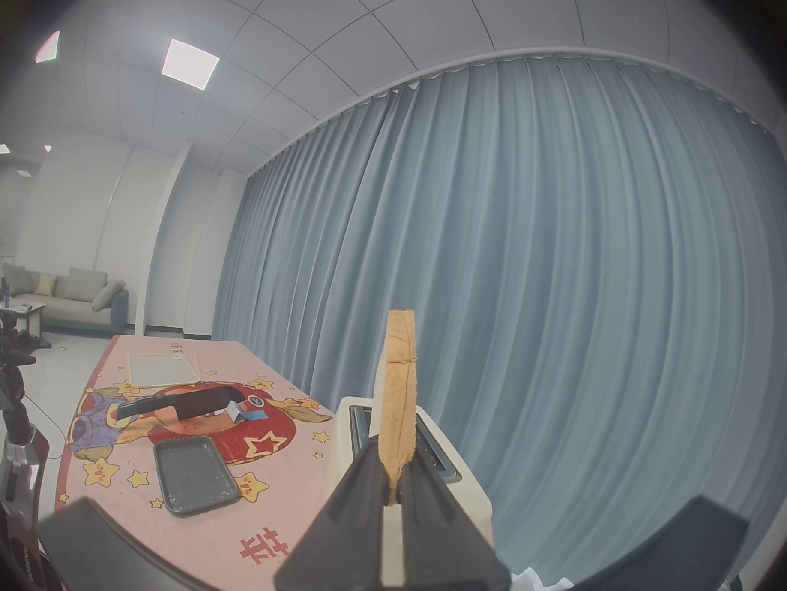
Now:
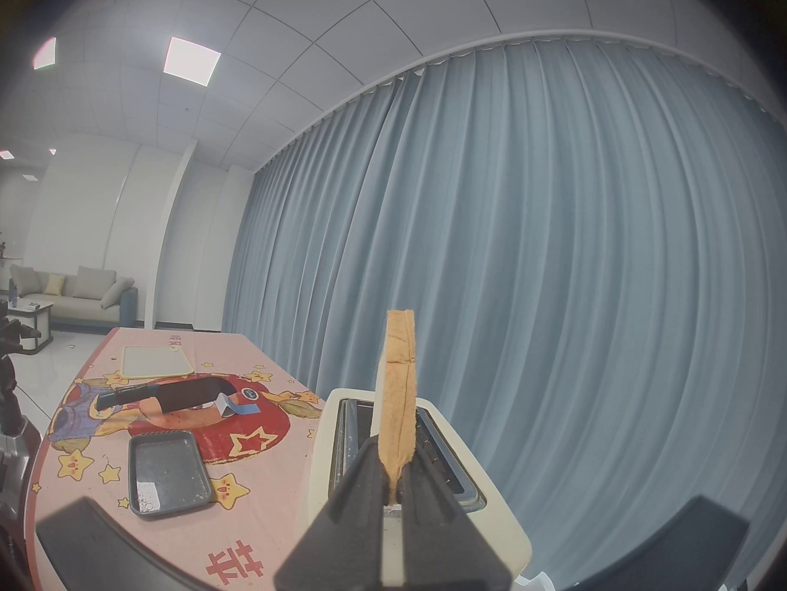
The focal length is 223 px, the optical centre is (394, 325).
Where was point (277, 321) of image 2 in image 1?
[270, 326]
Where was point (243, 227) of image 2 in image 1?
[235, 231]
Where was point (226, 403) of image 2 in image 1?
[238, 410]
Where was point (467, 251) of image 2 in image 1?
[455, 266]
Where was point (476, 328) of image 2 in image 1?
[462, 337]
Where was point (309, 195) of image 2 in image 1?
[303, 203]
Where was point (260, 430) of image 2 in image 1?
[270, 434]
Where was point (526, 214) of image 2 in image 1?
[511, 232]
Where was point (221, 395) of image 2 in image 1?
[232, 403]
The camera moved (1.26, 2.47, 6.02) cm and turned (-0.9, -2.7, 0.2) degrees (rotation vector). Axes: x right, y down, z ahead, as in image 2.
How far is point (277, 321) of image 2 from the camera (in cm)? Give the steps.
Same point in image 1: (270, 326)
Lens distortion: too large to triangulate
Depth ≈ 178.8 cm
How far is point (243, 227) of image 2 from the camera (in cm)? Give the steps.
Same point in image 1: (235, 231)
Lens distortion: too large to triangulate
Depth ≈ 296.5 cm
